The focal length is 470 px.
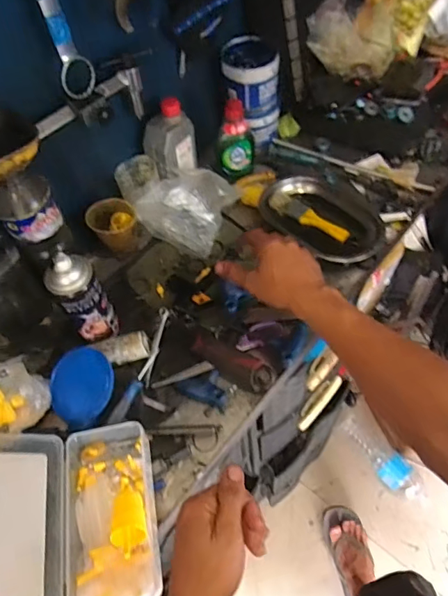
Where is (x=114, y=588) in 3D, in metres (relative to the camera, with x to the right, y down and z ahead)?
(-0.117, 0.311, 0.506)

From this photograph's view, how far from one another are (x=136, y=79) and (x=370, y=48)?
1.881 feet

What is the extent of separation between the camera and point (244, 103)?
2.816ft

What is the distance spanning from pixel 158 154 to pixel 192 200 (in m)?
0.095

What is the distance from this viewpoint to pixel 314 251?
759 mm

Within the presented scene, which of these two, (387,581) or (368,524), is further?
(368,524)

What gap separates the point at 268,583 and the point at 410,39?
1.376 metres

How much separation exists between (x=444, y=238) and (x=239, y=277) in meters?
1.070

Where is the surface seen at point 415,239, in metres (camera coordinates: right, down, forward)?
(0.581, -0.178, 1.433)

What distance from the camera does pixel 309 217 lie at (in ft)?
2.674

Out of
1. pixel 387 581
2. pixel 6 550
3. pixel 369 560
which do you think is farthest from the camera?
pixel 369 560

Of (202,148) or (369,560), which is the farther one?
(369,560)

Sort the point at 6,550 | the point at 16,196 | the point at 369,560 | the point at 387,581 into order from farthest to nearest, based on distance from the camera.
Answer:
the point at 369,560
the point at 387,581
the point at 16,196
the point at 6,550

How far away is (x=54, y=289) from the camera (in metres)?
0.613

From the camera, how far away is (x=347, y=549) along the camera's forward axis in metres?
1.229

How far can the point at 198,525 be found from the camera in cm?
40.1

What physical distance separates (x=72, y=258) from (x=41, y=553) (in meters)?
0.347

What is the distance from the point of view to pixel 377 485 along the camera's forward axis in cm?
136.8

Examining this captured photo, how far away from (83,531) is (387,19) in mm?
1072

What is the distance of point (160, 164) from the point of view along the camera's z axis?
0.812 metres

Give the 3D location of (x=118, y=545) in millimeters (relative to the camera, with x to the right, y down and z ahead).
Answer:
(-118, 277, 528)

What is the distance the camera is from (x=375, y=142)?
928mm

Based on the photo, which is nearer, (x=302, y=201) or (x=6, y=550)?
(x=6, y=550)
